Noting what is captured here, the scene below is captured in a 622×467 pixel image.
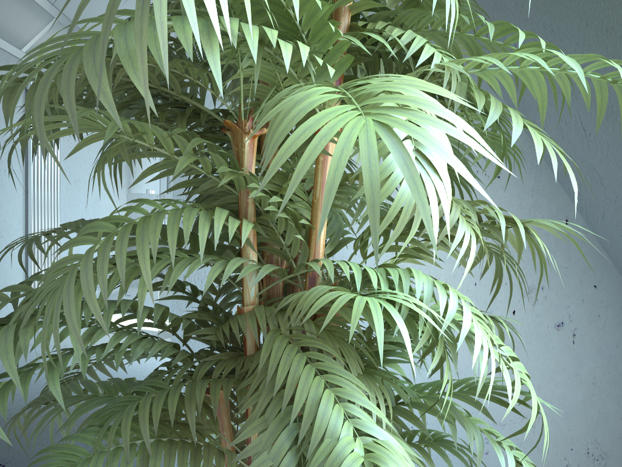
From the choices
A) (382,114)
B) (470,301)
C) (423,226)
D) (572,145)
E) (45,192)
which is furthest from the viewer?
(45,192)

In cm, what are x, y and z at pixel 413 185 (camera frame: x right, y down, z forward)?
(6, -3, 31)

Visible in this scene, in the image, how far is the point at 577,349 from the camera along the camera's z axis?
6.38 ft

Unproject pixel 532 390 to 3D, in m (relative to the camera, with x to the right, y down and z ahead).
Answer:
(0.28, 0.20, 0.68)

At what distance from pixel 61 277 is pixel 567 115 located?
1.50 metres

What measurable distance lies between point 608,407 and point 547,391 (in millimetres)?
239

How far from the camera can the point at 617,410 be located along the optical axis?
77.3 inches

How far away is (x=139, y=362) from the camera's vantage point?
3.46 feet

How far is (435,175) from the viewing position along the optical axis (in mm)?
484

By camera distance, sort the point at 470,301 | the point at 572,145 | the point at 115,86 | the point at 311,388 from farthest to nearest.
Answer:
the point at 572,145 → the point at 115,86 → the point at 470,301 → the point at 311,388

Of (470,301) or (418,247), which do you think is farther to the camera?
(418,247)

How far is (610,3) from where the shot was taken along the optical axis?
1.19 metres

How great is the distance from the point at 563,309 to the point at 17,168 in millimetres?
1965

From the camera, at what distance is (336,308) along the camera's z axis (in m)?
0.53

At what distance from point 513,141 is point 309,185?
1.07 feet

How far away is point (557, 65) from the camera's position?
31.7 inches

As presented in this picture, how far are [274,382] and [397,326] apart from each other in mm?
161

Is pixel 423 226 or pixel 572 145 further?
pixel 572 145

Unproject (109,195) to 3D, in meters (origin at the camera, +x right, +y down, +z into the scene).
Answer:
(-0.26, -0.05, 0.70)

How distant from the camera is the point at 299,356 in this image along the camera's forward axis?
64 cm

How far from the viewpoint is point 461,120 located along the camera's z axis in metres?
0.35

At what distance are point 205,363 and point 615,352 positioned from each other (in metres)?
1.75

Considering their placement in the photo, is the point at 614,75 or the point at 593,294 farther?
the point at 593,294
